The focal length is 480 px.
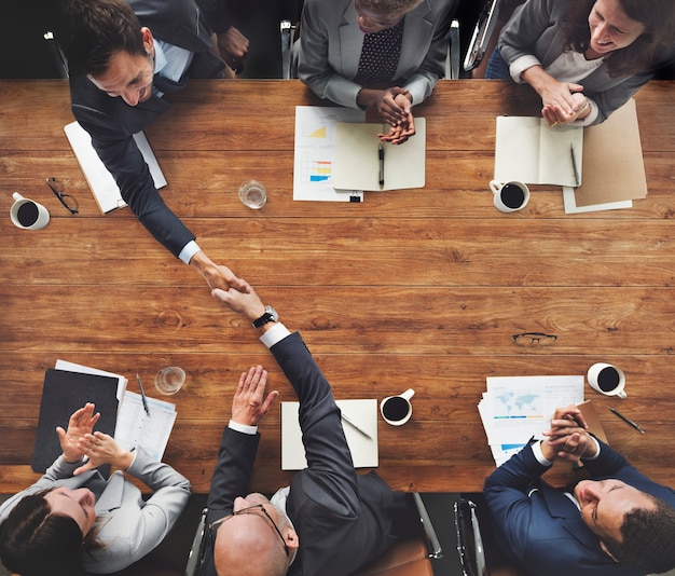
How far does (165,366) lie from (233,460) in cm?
41

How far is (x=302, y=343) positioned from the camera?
163 cm

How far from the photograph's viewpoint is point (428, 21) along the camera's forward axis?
1.62 metres

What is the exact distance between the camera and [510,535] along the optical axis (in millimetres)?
1607

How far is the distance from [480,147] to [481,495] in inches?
52.0

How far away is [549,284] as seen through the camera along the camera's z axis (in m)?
1.70

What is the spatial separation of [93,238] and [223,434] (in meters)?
0.83

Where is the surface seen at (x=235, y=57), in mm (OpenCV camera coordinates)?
(-437, -988, 2043)

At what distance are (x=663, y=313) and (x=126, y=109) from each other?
1.96 m

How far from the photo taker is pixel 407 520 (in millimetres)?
1715

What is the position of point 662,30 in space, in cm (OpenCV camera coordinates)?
(97, -77, 143)

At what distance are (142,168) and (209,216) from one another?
0.27m

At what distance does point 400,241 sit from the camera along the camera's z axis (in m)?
1.71

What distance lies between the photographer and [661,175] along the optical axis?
1.71m

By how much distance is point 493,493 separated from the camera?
5.35 feet

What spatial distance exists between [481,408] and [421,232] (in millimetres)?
653

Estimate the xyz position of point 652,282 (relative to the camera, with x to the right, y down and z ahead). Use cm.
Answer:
(112, -2, 169)

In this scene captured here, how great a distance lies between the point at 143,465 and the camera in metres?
1.60
